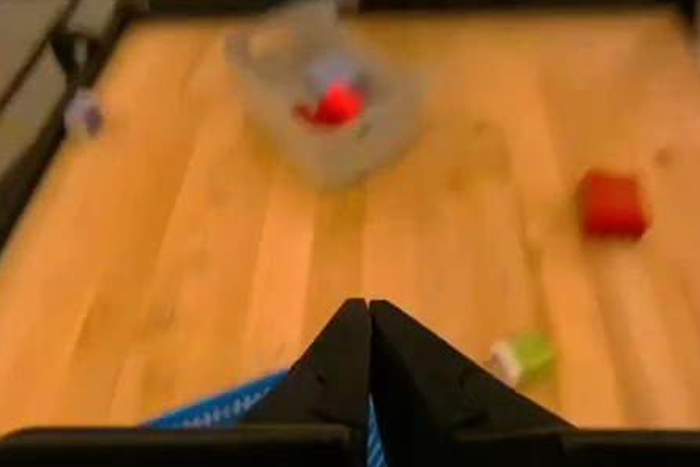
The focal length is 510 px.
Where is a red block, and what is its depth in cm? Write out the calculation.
Pixel: (614, 213)
Edge pixels: (613, 174), (613, 237)
Span in the image = 237 − 174 = 63 px
Physical span ≈ 5.7 cm
Depth = focal length × physical span ÷ span in the image = 510 × 5.7 ÷ 63 = 46.1 cm
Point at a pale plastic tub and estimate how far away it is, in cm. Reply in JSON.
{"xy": [273, 48], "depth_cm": 58.1}
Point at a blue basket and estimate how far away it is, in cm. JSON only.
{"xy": [213, 412], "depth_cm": 33.1}
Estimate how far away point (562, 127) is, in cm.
53.6
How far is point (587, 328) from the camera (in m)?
0.398
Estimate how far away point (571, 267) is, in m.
0.433
